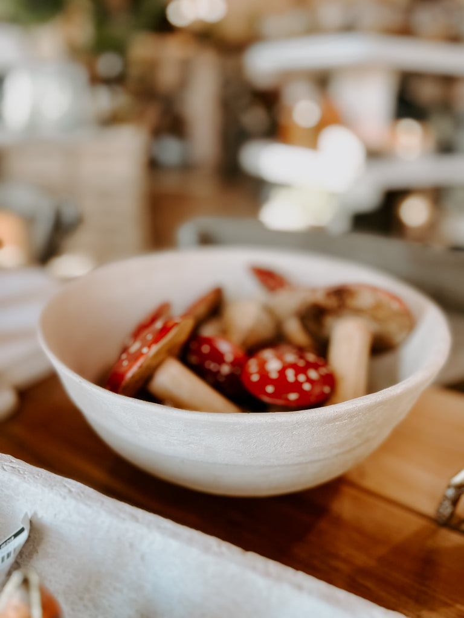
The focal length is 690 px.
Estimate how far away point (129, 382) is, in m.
0.399
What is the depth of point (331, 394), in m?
0.431
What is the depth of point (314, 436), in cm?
35.7
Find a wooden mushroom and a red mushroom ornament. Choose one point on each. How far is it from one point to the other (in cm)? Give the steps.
Wooden mushroom: at (165, 369), depth ≈ 41.9 cm
Red mushroom ornament: at (288, 377), depth ≈ 41.2 cm
Offset across the image ≈ 7.4 cm
Depth offset = 41.9 − 41.2 = 0.7 cm
Straight-line distance = √(offset across the image² + depth offset²) = √(7.4² + 0.7²) = 7.4 cm
